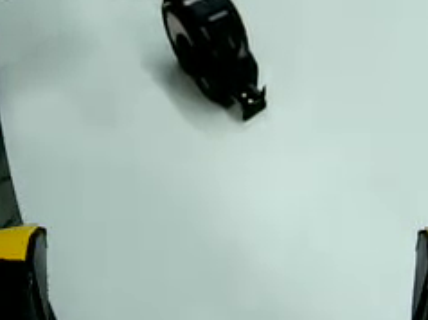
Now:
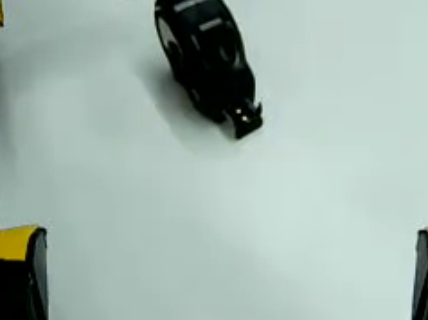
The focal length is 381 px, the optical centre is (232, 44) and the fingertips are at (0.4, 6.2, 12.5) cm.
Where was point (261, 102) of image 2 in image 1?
[264, 86]
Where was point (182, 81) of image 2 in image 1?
[190, 71]
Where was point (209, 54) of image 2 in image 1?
[218, 43]
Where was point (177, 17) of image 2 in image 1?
[186, 10]
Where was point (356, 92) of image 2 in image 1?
[350, 76]
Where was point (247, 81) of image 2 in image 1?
[250, 68]
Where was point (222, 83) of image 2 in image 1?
[228, 70]
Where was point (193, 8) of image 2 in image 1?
[201, 2]
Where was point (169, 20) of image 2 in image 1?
[179, 14]
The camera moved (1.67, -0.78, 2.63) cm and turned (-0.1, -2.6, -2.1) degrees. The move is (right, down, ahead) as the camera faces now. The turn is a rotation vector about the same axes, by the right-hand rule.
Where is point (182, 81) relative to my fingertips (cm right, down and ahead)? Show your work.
Same point in image 1: (190, 71)
Lens distortion: small
Corrected for the turn = (190, 71) rotated by (0.1, 2.6, 2.1) degrees = (206, 69)
Shift in x = 206 - 182 = 24 px
Pixels from centre = 206 - 232 = -26 px
Depth = (focal length × move right - pixels from centre × move ahead) / shift = (381 × 1.67 - (-26) × 2.63) / 24 = (636.27 - (-68.38)) / 24 = 704.65 / 24 = 29.4 cm
Right of the camera = (x - centre x) × depth / focal length = (182 - 232) × 29.4 / 381 = -3.9 cm
Down from the camera = (y - centre y) × depth / focal length = (81 - 44) × 29.4 / 381 = 2.9 cm
From the fingertips = (right, down, depth) - fingertips = (-3.9, 2.9, 29.4) - (0.4, 6.2, 12.5) = (-4.3, -3.3, 16.9) cm
If I closed now, would that point be between the fingertips? no
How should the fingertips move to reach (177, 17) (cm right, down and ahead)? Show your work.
Same point in image 1: (186, 10)
Lens distortion: small
Corrected for the turn = (186, 10) rotated by (0.1, 2.6, 2.1) degrees = (205, 8)
Shift in x = 205 - 177 = 28 px
Pixels from centre = 205 - 232 = -27 px
Depth = (focal length × move right - pixels from centre × move ahead) / shift = (381 × 1.67 - (-27) × 2.63) / 28 = (636.27 - (-71.01)) / 28 = 707.28 / 28 = 25.3 cm
Right of the camera = (x - centre x) × depth / focal length = (177 - 232) × 25.3 / 381 = -3.7 cm
Down from the camera = (y - centre y) × depth / focal length = (17 - 44) × 25.3 / 381 = -1.8 cm
From the fingertips = (right, down, depth) - fingertips = (-3.7, -1.8, 25.3) - (0.4, 6.2, 12.5) = (-4.1, -8.0, 12.8) cm
If I closed now, would that point be between the fingertips? no
